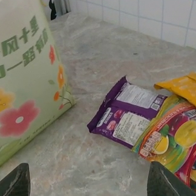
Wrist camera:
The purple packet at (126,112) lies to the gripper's right.
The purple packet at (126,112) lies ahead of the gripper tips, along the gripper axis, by 267 millimeters.
